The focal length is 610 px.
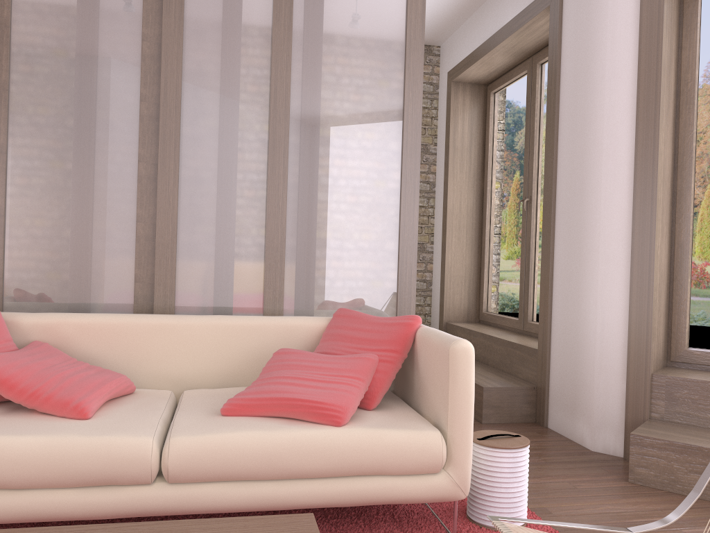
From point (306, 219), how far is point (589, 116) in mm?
1810

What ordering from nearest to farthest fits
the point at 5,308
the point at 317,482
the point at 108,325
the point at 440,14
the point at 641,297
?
the point at 317,482 < the point at 108,325 < the point at 5,308 < the point at 641,297 < the point at 440,14

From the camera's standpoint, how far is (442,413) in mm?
2294

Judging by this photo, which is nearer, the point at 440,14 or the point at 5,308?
the point at 5,308

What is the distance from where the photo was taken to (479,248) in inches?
232

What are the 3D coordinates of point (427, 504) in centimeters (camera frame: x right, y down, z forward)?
(30, 100, 258)

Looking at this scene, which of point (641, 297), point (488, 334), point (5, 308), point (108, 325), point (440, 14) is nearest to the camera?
point (108, 325)

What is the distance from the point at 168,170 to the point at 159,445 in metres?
1.48

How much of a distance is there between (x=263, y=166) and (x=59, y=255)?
109 centimetres

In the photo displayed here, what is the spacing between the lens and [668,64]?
337cm

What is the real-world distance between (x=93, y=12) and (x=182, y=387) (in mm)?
1876

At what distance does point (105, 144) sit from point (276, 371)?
1.48 meters

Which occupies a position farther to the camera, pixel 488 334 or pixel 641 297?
pixel 488 334

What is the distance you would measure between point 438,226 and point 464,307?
86 centimetres

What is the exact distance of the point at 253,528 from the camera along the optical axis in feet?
4.77

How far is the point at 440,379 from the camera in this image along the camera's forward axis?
7.63ft

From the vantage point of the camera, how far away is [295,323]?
2896 mm

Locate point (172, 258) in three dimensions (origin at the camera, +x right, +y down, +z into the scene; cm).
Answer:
(-91, -4, 306)

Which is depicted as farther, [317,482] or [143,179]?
[143,179]

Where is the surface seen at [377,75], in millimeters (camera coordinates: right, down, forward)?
(118, -996, 3218)

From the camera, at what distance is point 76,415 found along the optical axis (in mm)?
2158

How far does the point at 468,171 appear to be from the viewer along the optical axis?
5.86 m

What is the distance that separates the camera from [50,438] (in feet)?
6.40
